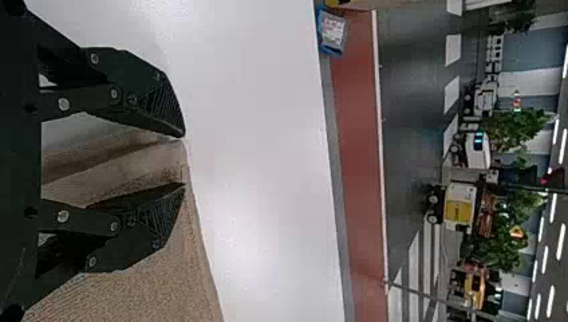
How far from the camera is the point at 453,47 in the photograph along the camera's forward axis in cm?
611.6

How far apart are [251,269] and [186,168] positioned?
0.413 feet

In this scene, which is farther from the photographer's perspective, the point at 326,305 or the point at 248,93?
the point at 326,305

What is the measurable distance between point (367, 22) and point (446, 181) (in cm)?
472.9

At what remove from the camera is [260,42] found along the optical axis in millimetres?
270

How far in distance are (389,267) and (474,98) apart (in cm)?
663.0

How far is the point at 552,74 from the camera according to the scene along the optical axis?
11.57 m

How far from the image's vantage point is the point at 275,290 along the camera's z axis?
31.9 cm

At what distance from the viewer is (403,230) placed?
3978mm

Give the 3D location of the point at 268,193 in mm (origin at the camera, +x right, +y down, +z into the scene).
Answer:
(-16, 35, 297)

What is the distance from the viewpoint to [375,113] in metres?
2.83

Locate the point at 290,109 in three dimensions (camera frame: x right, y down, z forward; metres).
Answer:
(0.006, -0.054, 0.314)

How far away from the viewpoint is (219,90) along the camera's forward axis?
23.9cm

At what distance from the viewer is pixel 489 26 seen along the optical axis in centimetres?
1201.2

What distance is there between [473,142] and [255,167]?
7.41m

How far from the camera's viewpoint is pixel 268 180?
295mm

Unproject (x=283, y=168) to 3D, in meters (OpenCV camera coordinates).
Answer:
(-0.001, 0.009, 0.314)

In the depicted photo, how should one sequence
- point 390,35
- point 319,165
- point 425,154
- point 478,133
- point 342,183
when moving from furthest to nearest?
point 478,133, point 425,154, point 390,35, point 342,183, point 319,165

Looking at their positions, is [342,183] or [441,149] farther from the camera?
[441,149]

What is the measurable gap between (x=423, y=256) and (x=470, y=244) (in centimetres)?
556.5

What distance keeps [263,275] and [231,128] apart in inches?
6.18

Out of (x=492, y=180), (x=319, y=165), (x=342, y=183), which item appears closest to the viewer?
(x=319, y=165)

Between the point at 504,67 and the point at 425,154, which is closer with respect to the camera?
the point at 425,154
